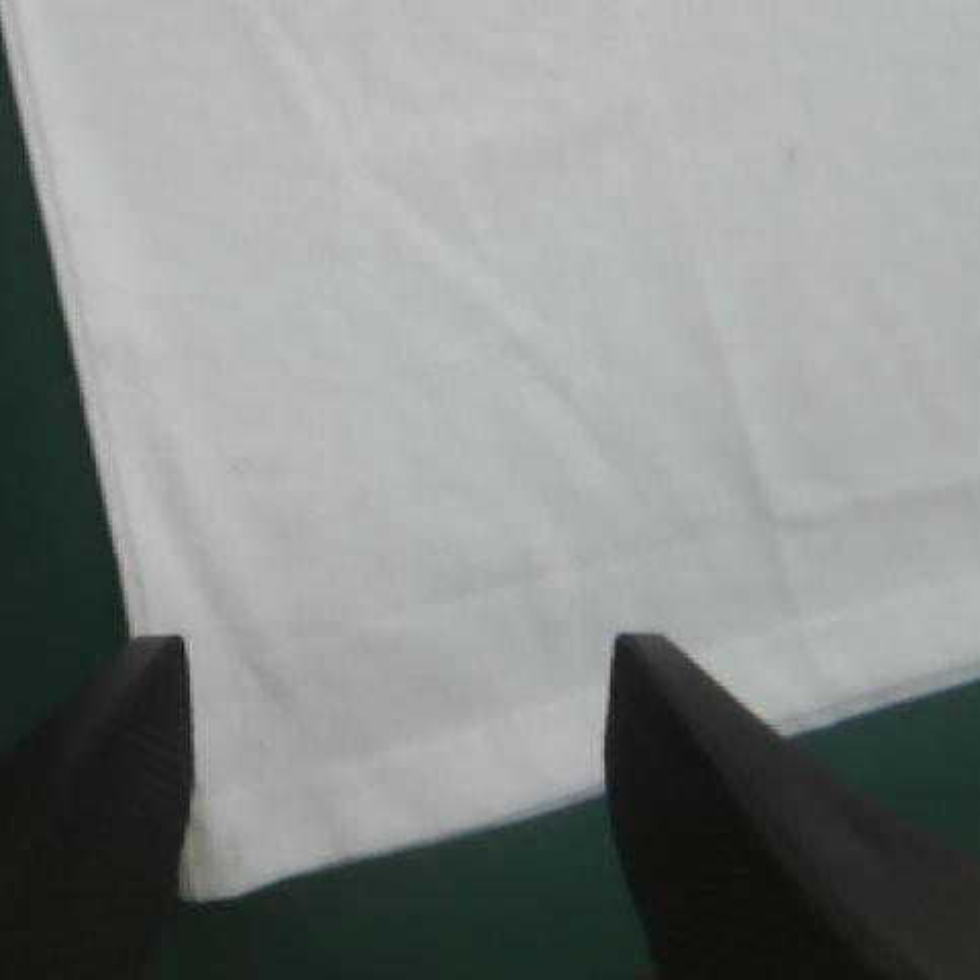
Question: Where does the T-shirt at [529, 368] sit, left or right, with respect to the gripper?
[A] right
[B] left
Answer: A

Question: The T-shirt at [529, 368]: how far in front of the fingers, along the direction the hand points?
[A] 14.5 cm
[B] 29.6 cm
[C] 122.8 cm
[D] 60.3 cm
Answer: A

